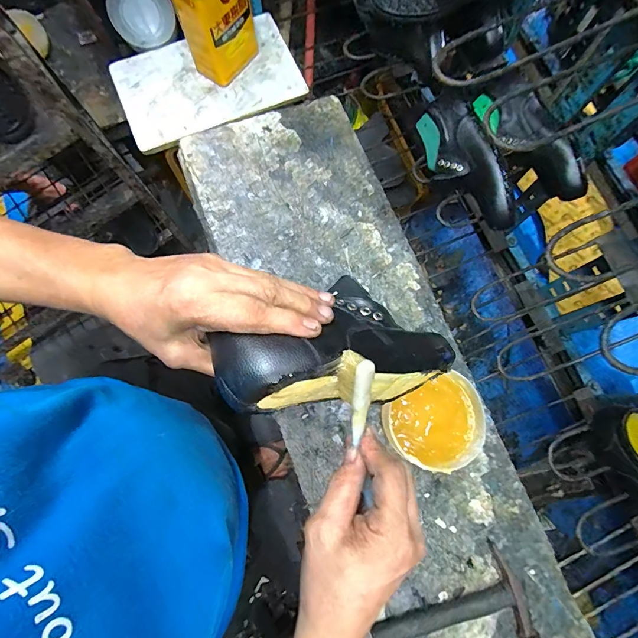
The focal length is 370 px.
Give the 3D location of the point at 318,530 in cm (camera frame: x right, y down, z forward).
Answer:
(0.0, 15.3, 27.0)

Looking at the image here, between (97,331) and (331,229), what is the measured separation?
105.2 centimetres

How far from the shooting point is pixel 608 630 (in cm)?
86.5

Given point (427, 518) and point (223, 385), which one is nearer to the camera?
point (223, 385)

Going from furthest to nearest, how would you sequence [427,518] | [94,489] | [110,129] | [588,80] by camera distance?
[110,129] > [588,80] > [427,518] > [94,489]

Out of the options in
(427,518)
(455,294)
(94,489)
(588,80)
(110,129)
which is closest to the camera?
(94,489)

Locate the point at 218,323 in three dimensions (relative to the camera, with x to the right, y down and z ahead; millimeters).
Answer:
(-71, 3, 262)

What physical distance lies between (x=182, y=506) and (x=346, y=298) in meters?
0.232

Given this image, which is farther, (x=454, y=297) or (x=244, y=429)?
(x=454, y=297)

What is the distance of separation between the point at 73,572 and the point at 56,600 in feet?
0.057

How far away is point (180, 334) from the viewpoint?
28.7 cm

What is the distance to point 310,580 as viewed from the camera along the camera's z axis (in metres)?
0.262

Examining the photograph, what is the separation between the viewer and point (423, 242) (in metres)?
1.452

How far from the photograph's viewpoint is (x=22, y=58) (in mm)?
576

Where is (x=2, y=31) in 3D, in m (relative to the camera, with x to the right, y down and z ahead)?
(-0.452, -0.411, 0.532)

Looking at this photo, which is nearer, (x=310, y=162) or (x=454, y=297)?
(x=310, y=162)

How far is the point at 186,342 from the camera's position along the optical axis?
29.5cm

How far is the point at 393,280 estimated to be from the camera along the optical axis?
684 mm

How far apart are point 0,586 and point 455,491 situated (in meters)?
0.590

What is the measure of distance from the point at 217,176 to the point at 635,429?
2.648ft

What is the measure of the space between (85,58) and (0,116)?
634 millimetres

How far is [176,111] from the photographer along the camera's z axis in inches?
37.92

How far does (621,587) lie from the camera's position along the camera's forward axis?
880 millimetres
